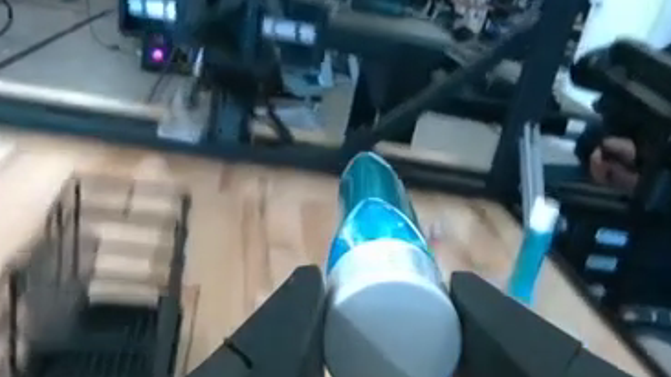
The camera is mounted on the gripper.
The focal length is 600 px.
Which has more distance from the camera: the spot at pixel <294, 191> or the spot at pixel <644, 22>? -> The more distant is the spot at pixel <644, 22>.
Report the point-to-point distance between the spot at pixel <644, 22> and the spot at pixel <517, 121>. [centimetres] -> ~263 centimetres
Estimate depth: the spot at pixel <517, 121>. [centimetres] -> Roughly 78 centimetres.
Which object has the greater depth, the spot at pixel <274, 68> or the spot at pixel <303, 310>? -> The spot at pixel <274, 68>.
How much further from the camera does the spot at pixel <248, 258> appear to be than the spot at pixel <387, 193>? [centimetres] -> That's about 44 centimetres.
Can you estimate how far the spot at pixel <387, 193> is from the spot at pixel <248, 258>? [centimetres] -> roughly 46 centimetres
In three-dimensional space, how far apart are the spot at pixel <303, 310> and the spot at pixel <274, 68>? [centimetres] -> About 50 centimetres.
